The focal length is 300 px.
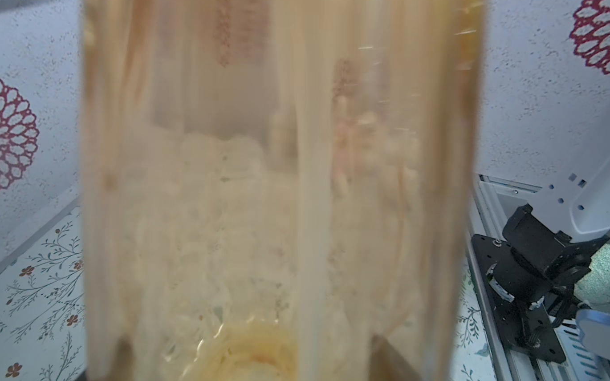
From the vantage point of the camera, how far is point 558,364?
1.501ft

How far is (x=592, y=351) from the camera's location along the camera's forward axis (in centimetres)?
45.3

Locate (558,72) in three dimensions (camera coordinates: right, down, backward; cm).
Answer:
(47.8, -21.6, -66.0)

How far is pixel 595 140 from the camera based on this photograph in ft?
1.30

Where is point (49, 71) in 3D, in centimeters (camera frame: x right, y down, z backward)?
(-42.1, -18.5, -42.4)

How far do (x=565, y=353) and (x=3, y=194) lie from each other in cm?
83.8

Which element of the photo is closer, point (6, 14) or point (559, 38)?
point (6, 14)

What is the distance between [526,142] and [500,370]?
499 millimetres

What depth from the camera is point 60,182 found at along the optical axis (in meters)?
0.49

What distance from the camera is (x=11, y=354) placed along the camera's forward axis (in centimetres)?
32.2

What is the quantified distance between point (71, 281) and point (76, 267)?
0.077 feet

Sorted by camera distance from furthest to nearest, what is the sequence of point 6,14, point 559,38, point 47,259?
point 559,38 > point 47,259 > point 6,14

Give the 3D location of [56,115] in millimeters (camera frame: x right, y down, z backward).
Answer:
(-436, -123, -455)

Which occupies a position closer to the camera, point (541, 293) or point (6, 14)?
point (6, 14)

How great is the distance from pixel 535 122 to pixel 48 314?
95.0cm

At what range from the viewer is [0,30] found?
13.51 inches

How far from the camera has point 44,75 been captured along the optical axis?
418mm

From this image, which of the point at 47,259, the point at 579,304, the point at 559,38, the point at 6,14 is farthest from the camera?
the point at 559,38

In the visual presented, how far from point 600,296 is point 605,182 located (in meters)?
0.14

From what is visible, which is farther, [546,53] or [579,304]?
[546,53]

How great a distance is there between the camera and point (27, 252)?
1.371 feet

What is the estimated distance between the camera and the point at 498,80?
2.234ft

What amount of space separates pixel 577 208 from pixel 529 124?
376mm
